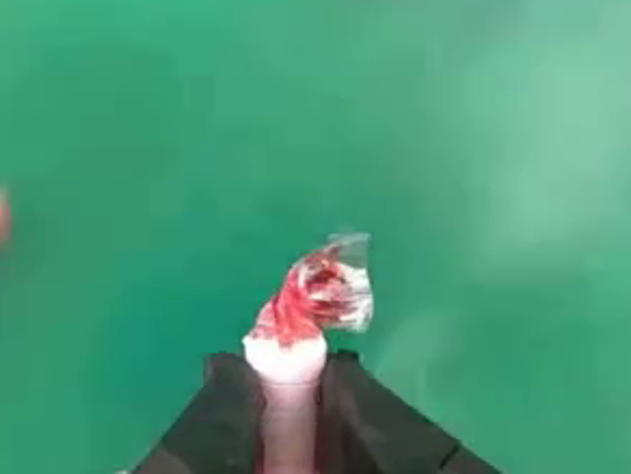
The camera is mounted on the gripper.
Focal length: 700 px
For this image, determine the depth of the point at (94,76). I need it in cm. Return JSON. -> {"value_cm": 16.4}
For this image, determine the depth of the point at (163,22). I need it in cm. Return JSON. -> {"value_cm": 16.5}
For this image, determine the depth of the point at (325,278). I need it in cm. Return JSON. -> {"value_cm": 10.9}
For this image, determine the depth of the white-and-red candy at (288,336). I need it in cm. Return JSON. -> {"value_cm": 10.4}
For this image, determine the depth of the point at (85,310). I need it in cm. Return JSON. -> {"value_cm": 16.5}
